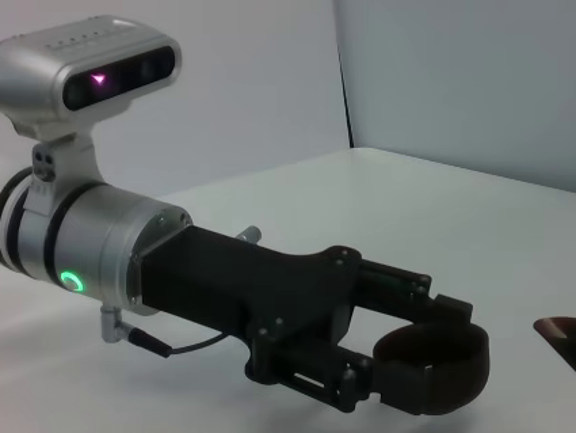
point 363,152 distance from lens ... 0.98 meters
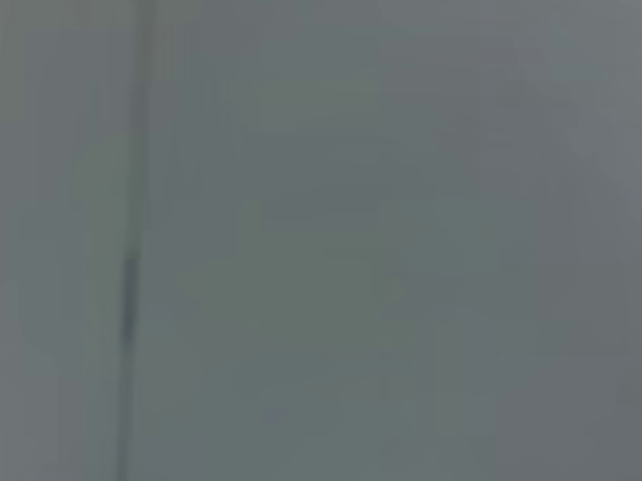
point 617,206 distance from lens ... 0.40 meters
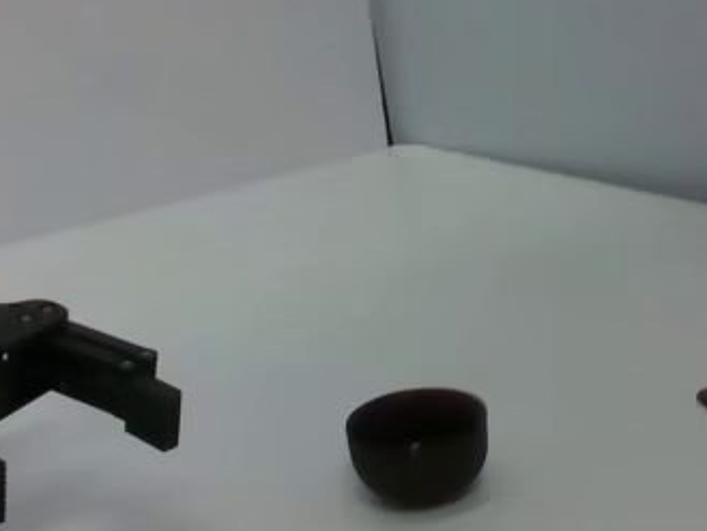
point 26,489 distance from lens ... 0.51 meters
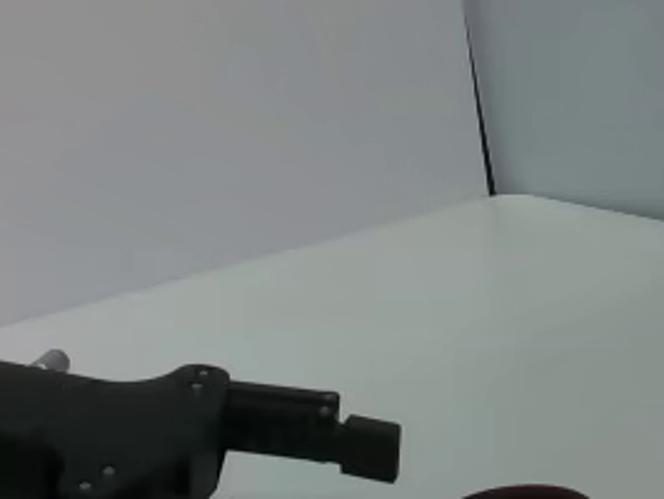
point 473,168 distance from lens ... 1.00 meters
